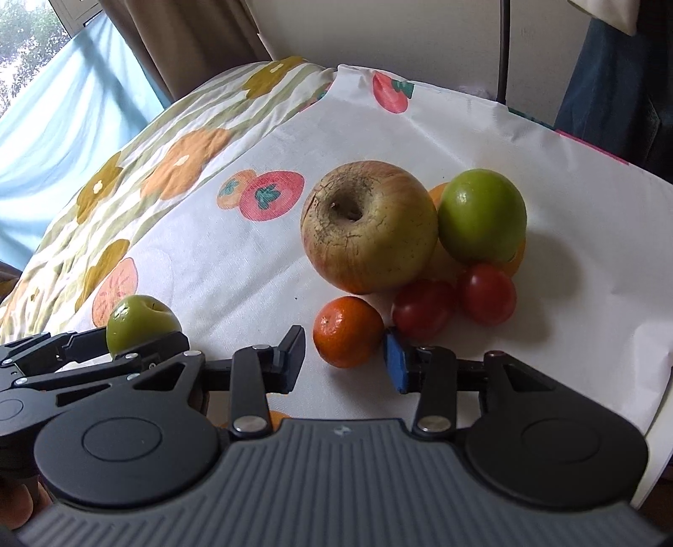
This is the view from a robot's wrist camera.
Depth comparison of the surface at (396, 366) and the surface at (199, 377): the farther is the surface at (396, 366).
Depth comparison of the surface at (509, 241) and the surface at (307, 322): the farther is the surface at (307, 322).
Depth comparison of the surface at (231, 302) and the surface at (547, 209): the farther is the surface at (231, 302).
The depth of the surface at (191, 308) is 21.9 centimeters.
